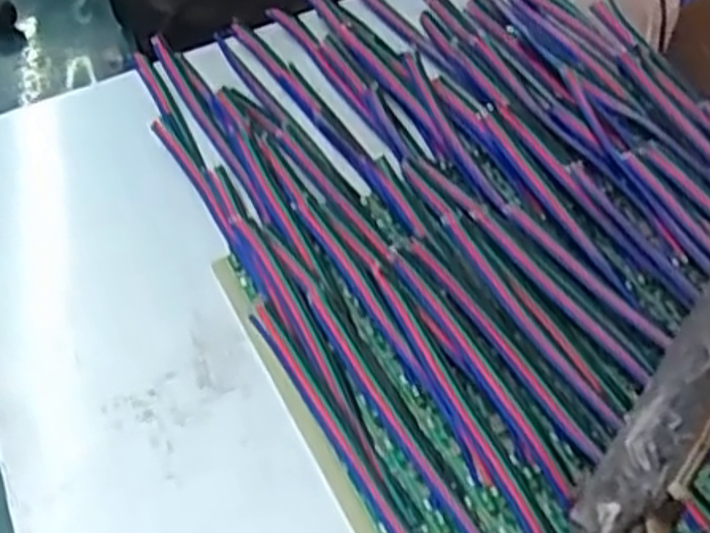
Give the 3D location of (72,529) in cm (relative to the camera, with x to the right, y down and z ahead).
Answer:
(-6.8, 6.3, 24.1)

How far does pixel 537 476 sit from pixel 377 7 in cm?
19.8

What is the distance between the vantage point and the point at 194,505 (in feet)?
0.796

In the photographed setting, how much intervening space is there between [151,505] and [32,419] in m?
0.043

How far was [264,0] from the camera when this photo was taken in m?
0.416

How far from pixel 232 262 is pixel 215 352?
32 millimetres

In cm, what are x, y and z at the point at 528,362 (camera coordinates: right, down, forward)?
(4.5, 2.5, 26.0)

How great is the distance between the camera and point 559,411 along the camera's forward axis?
0.251 meters

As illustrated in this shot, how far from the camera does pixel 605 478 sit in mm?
190

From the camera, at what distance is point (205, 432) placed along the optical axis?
0.255 metres

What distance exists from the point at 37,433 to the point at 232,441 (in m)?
0.052

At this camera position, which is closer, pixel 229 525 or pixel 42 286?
pixel 229 525

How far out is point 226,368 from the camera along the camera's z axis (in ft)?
0.874

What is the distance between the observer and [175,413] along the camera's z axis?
0.259 meters

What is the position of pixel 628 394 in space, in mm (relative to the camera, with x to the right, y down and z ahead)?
(70, 32, 255)

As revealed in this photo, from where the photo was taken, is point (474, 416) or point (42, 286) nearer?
point (474, 416)

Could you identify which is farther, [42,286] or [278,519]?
[42,286]

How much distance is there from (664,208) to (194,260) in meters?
0.139

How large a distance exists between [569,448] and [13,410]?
145 millimetres

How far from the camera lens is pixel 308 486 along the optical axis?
24.2 cm

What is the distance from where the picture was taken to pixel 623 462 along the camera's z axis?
0.190 m
